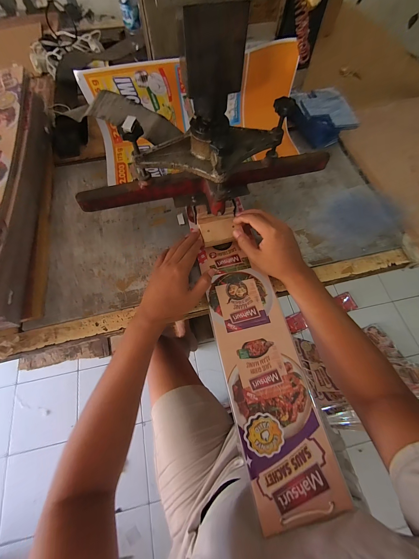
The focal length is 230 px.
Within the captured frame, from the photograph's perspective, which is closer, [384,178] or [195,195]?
[195,195]

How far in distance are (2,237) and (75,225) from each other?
4.93 inches

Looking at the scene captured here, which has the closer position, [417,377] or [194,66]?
[194,66]

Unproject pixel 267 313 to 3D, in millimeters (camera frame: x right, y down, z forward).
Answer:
(102, 60, 412)

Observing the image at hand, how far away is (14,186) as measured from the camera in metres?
0.43

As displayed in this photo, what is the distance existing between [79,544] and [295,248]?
49.7cm

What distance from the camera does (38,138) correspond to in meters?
0.54

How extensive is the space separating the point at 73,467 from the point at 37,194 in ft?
1.66

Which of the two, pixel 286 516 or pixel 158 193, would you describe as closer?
pixel 286 516

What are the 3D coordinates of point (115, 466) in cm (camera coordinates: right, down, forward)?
(-13.5, 26.8, 33.2)

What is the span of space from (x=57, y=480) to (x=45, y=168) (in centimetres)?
59.9

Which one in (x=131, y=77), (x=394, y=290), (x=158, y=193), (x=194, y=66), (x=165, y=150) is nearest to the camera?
(x=194, y=66)

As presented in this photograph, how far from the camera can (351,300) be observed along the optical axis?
1.38 m

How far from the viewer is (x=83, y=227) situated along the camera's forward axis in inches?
19.17

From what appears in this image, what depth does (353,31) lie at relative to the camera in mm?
829

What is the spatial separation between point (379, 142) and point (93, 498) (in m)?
0.90

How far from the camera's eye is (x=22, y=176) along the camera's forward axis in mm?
457

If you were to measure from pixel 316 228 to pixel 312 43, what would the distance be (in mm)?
417

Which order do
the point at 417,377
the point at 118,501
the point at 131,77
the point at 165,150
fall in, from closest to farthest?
the point at 165,150
the point at 131,77
the point at 118,501
the point at 417,377

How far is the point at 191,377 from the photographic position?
0.64 m

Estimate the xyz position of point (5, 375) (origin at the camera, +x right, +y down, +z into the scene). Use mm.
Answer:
(-1412, 661, 1601)

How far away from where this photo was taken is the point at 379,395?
356mm

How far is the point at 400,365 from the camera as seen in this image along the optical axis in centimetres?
115.4
